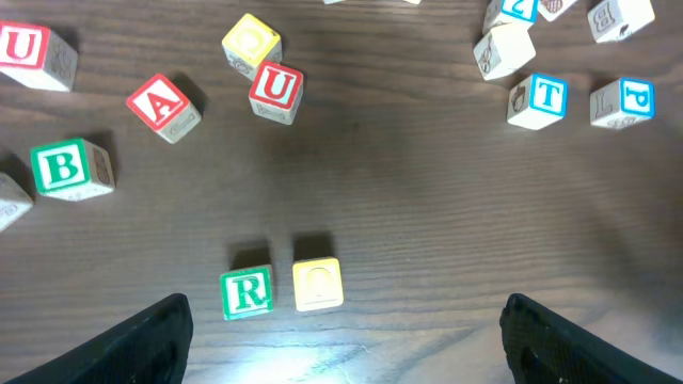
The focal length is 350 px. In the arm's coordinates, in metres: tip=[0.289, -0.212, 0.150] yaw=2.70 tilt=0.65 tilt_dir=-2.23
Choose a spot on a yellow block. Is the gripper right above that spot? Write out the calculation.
Yellow block: pixel (318, 291)
Where the gripper would land: (309, 280)
Error right in the picture ~ 0.005 m
Error up in the picture ~ -0.006 m
Picture right, in the arm's axes = (cos(yaw), sin(yaw)) = (cos(2.70), sin(2.70)) = (-0.904, 0.427)
Picture up, in the arm's axes = (-sin(yaw), cos(yaw)) = (-0.427, -0.904)
Move = error right * picture right + error up * picture up = 0.005 * (-0.904, 0.427) + (-0.006) * (-0.427, -0.904) = (-0.002, 0.008) m
Goal = tip + move = (0.289, -0.212) + (-0.002, 0.008) = (0.287, -0.204) m
Distance to move = sqrt((-0.002)**2 + 0.008**2) = 0.008 m
Lined up (within 0.02 m)? 0.008 < 0.02, so yes
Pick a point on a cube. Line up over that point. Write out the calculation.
Cube: pixel (160, 105)
Where the gripper would land: (309, 280)
Error right in the picture ~ -0.099 m
Error up in the picture ~ 0.111 m
Picture right, in the arm's axes = (cos(yaw), sin(yaw)) = (cos(2.70), sin(2.70)) = (-0.904, 0.427)
Picture up, in the arm's axes = (-sin(yaw), cos(yaw)) = (-0.427, -0.904)
Move = error right * picture right + error up * picture up = -0.099 * (-0.904, 0.427) + 0.111 * (-0.427, -0.904) = (0.042, -0.143) m
Goal = tip + move = (0.289, -0.212) + (0.042, -0.143) = (0.331, -0.355) m
Distance to move = sqrt(0.042**2 + (-0.143)**2) = 0.149 m
Lined up before the move (within 0.02 m)? 0.149 >= 0.02, so no
